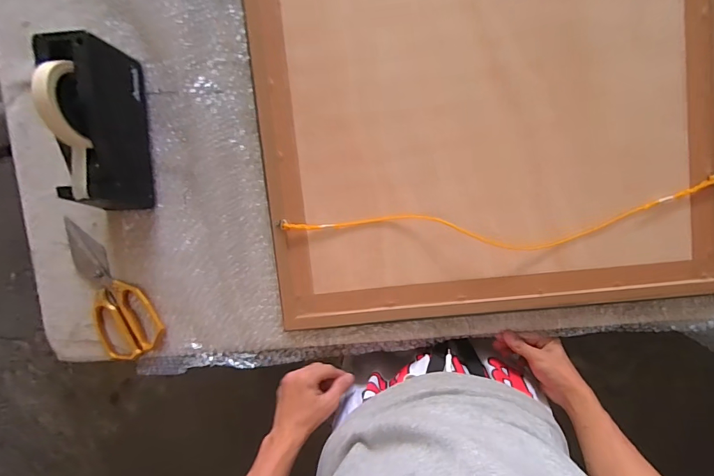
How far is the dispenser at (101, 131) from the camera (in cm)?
51.5
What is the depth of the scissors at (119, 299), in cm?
59.8
